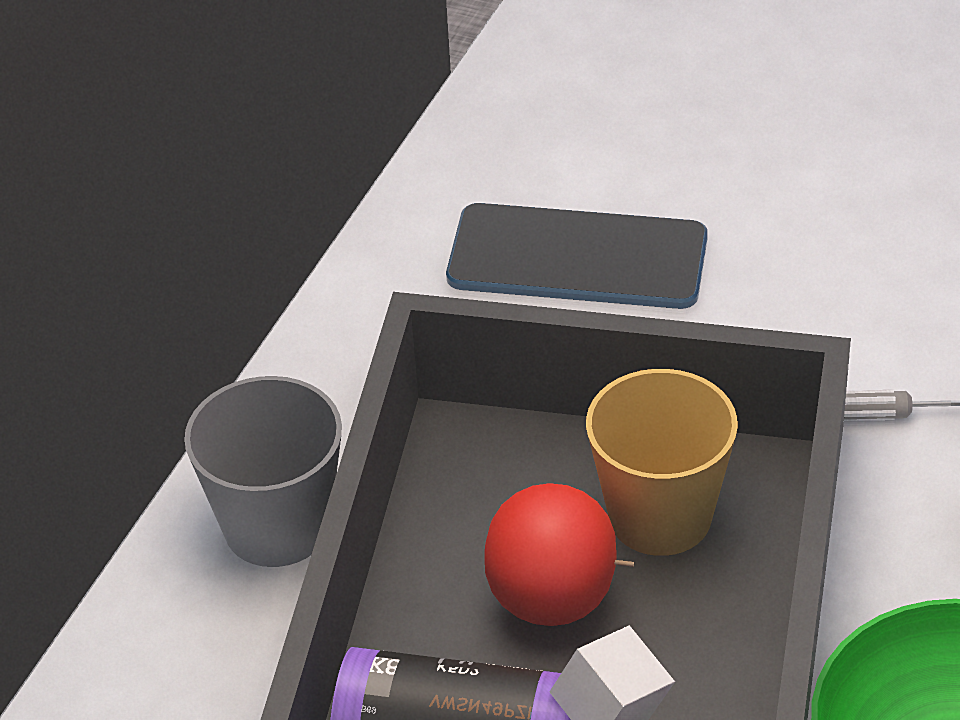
Prompt: Which is closer to where the photo was taken from, the cube located at (612,680) or the cup located at (661,441)?
A. the cube B. the cup
Response: A. the cube

Prompt: Distance of point (625,337) from camera < 2 metres?
A. No B. Yes
Response: B. Yes

Prompt: Which has the larger depth value, point (576,238) or point (698,648)?
A. point (698,648) B. point (576,238)
Response: B. point (576,238)

Prompt: Judge whether point (415,559) lies more than 3 metres away from the camera.
A. No B. Yes
Response: A. No

Prompt: What's the length of the vector from the cube located at (612,680) to the screwdriver located at (884,405)?
A. 0.08 metres B. 0.32 metres C. 0.16 metres D. 0.04 metres
Response: B. 0.32 metres

Prompt: I'd like to know the distance between the cup located at (661,441) and point (704,447).
A. 0.03 metres B. 0.01 metres
Response: A. 0.03 metres

